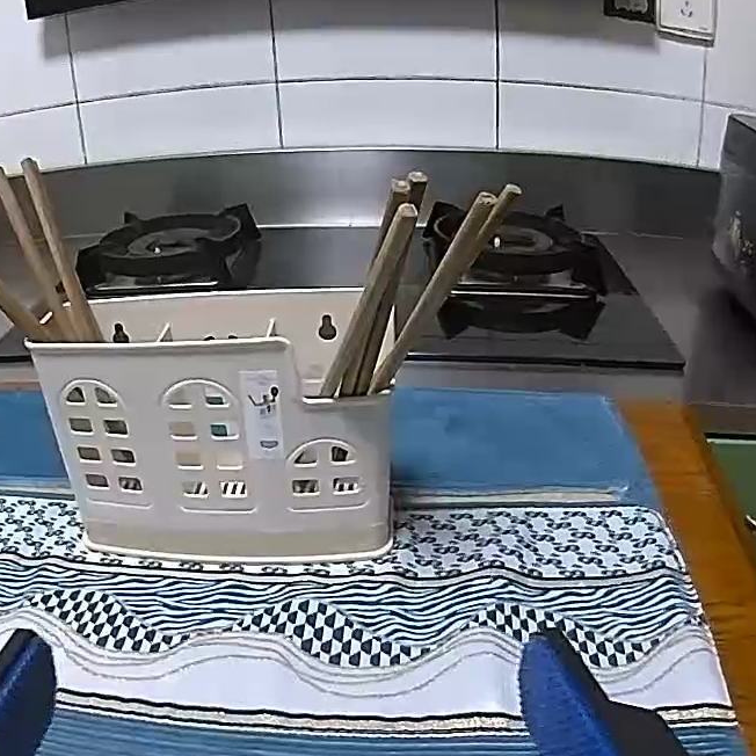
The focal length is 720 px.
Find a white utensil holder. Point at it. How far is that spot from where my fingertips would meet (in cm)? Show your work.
Where the fingertips would meet: at (287, 648), depth ~ 12.9 cm
White utensil holder: at (203, 444), depth ~ 37.7 cm
Forward = object depth - fingertip depth = 37.7 - 12.9 = 24.8 cm
Right of the fingertips ~ -4.2 cm
Down from the fingertips ~ -4.0 cm
Straight-line distance = sqrt(forward**2 + right**2 + down**2) = sqrt(24.8**2 + (-4.2)**2 + (-4.0)**2) = 25.5 cm
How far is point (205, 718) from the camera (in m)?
0.328
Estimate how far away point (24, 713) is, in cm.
9.4
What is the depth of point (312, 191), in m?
1.036
